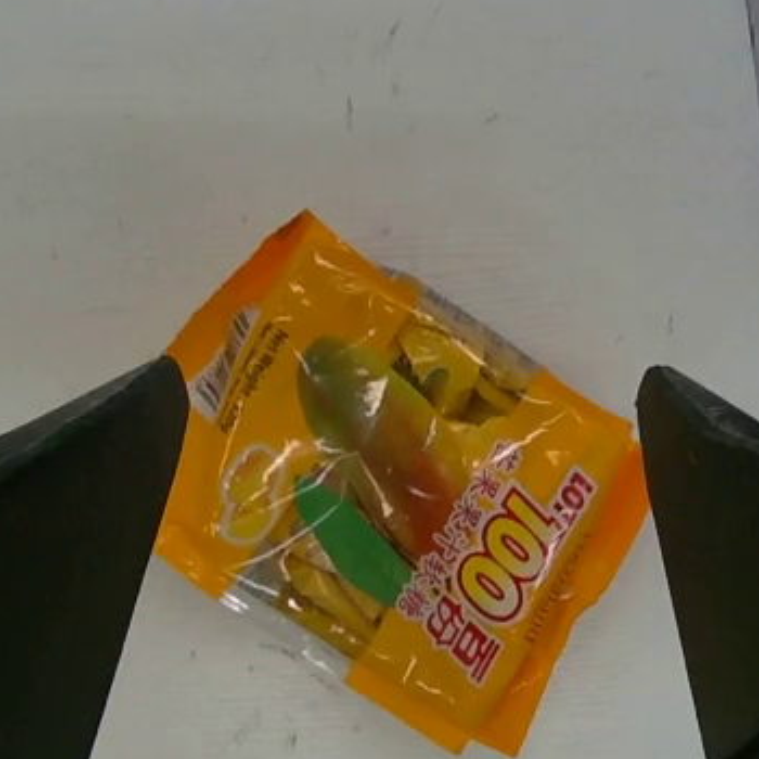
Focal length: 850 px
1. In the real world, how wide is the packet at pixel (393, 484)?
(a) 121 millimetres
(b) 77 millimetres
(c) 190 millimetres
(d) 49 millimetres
(a) 121 millimetres
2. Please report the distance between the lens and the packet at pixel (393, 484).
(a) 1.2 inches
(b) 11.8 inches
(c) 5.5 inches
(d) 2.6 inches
(b) 11.8 inches
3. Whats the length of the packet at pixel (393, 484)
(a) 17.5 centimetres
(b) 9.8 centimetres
(a) 17.5 centimetres
